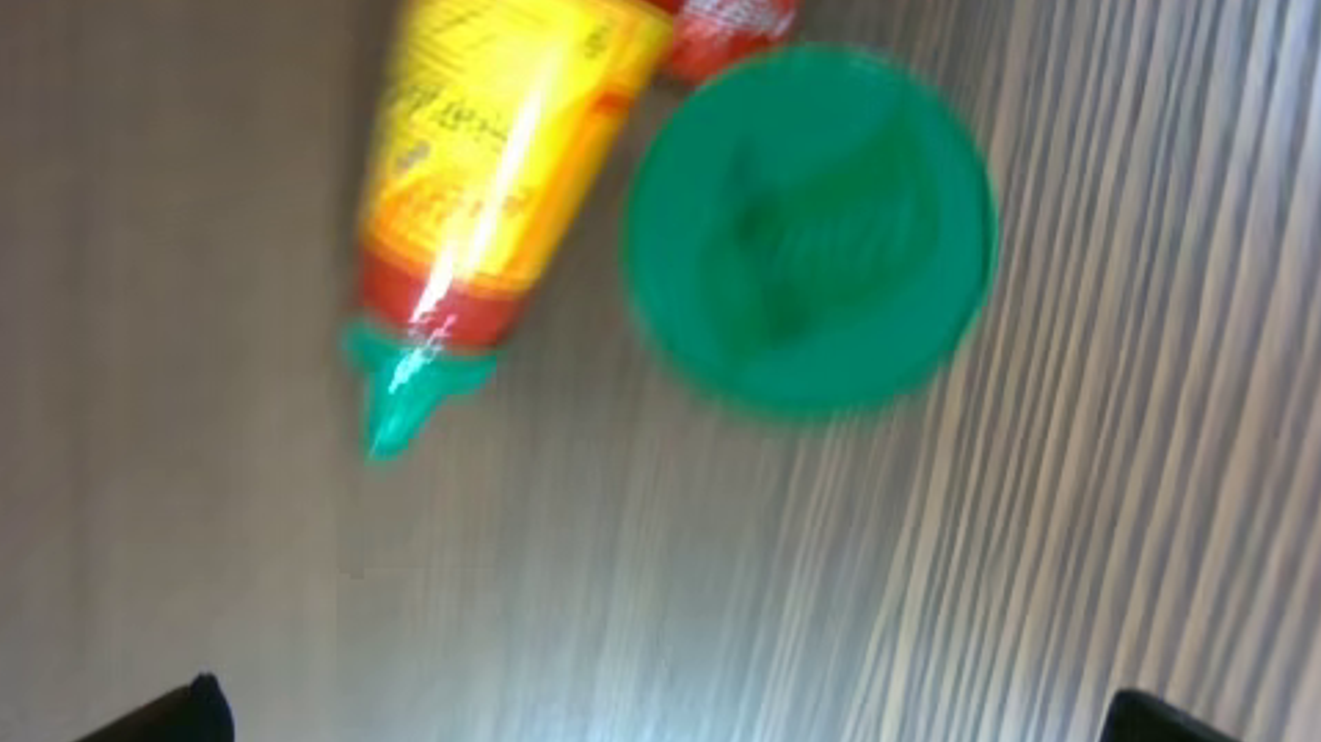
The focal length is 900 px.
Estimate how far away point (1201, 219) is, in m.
0.222
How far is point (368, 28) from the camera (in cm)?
24.3
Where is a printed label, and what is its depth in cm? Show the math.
Pixel: (528, 48)
Edges: (391, 69), (594, 170)
Size in pixels = sqrt((594 - 391)^2 + (170 - 69)^2) = 227 px
Physical size: about 5.0 cm
Distance = focal length * physical size / size in pixels = 900 * 5.0 / 227 = 19.8 cm
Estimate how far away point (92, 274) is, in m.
0.272
